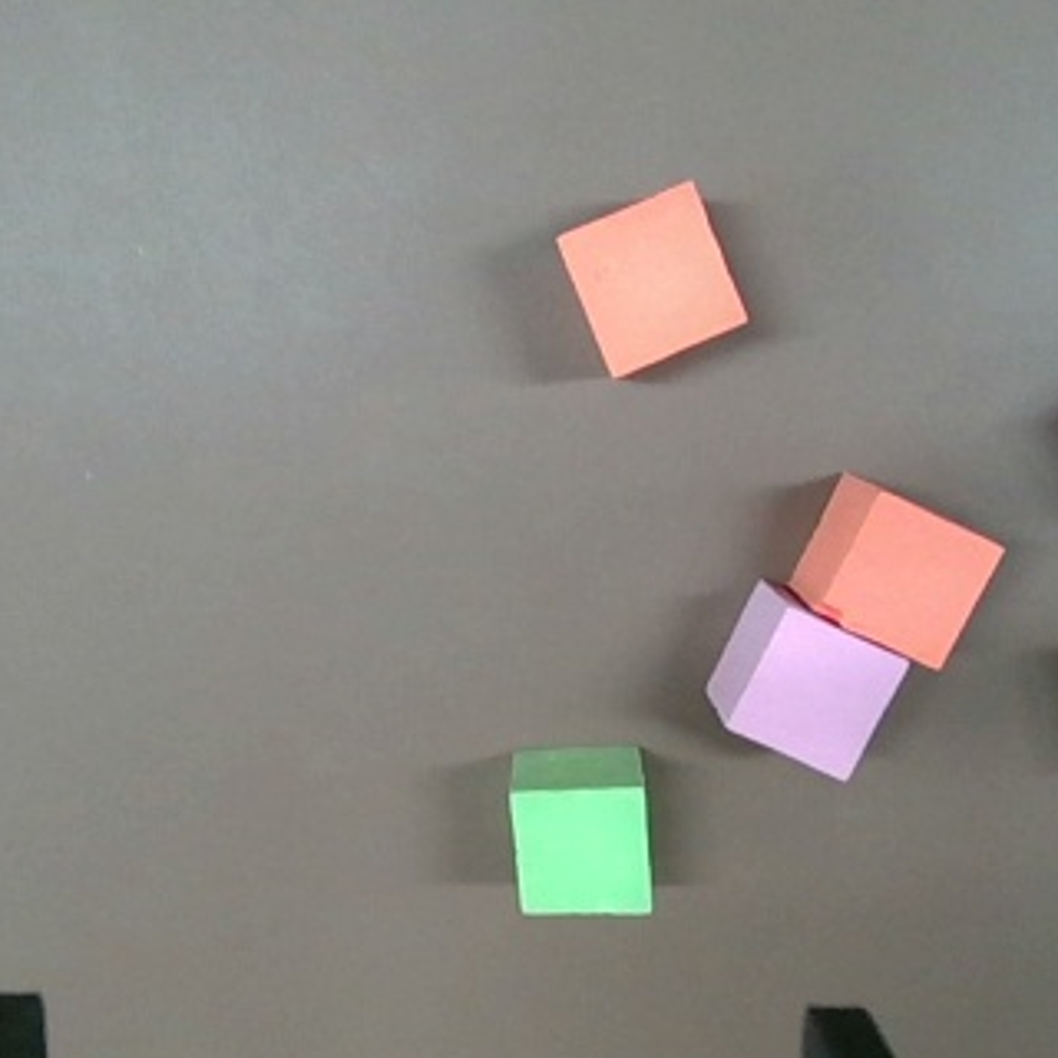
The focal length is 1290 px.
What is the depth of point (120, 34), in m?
0.568
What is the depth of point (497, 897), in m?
0.642
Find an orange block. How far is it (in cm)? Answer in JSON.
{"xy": [646, 262], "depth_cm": 52.4}
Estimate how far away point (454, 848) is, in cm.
63.8
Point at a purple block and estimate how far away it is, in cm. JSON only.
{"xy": [801, 689], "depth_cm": 55.1}
